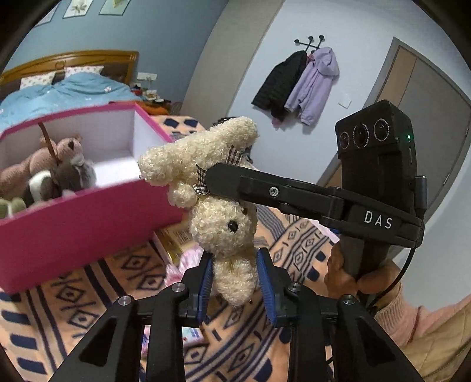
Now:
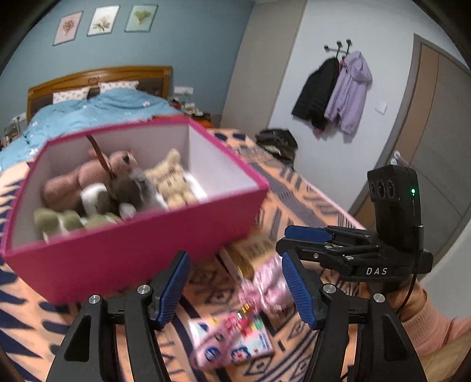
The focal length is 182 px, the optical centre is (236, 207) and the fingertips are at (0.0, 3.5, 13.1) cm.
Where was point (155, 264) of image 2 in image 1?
[92, 248]
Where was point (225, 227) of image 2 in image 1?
[158, 210]
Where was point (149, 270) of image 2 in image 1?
[87, 255]
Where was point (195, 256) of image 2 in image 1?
[129, 241]
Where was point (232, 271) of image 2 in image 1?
[164, 256]
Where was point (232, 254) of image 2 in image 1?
[162, 239]
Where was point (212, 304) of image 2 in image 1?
[144, 289]
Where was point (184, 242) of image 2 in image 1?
[118, 226]
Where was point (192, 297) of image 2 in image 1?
[124, 282]
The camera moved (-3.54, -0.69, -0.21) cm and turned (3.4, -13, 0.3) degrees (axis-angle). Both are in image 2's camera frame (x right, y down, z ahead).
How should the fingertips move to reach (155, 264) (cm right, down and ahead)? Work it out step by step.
In image 1: (92, 248)
Lens distortion: too large to triangulate
Depth by eye: about 16.8 cm
Right of the camera: about -8.4 cm
Down from the camera: about 5.9 cm
From the fingertips = (right, down, depth) - fingertips = (-8.4, 5.9, 16.8) - (0.0, 3.5, 13.1) = (-8.4, 2.4, 3.7) cm
Between the fingers? no
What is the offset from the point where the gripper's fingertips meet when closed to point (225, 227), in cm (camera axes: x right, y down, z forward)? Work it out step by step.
In image 1: (158, 210)
Lens distortion: too large to triangulate
Depth by eye: about 19.9 cm
Right of the camera = (x - centre x) * depth / focal length = (225 - 236) * 19.9 / 182 = -1.2 cm
Down from the camera = (y - centre y) * depth / focal length = (227 - 207) * 19.9 / 182 = 2.2 cm
From the fingertips = (right, down, depth) - fingertips = (-1.2, 2.2, 19.9) - (0.0, 3.5, 13.1) = (-1.2, -1.3, 6.8) cm
Between the fingers? no
